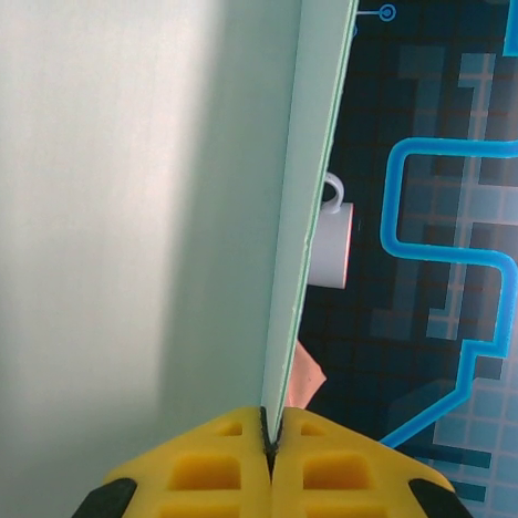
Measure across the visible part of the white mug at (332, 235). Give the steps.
Actual span ≈ 9.8 cm
Endpoints: (326, 286), (339, 178)
Span in pixels = sqrt((339 - 326)^2 + (286 - 178)^2) = 109 px
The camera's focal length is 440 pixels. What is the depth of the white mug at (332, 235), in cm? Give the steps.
Distance = focal length * actual span / span in pixels = 440 * 9.8 / 109 = 39.6 cm
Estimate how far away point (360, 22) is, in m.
0.47
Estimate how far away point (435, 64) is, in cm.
45.8
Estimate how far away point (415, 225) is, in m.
0.48
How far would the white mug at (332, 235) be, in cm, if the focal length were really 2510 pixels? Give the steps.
Distance = focal length * actual span / span in pixels = 2510 * 9.8 / 109 = 225.7 cm
